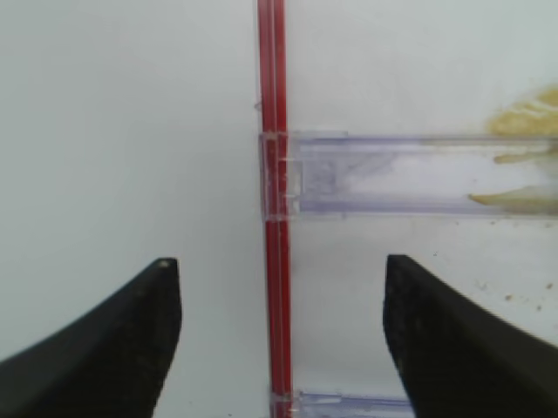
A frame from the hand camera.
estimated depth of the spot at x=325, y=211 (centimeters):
19.4
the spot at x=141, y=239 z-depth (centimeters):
20.9
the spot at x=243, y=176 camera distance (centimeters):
19.2
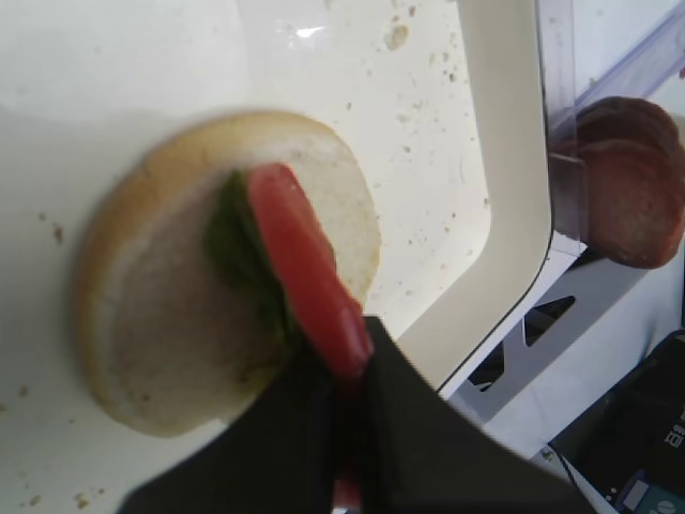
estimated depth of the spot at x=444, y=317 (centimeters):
22.1
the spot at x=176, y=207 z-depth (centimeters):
11.9
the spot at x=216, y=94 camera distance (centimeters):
13.1
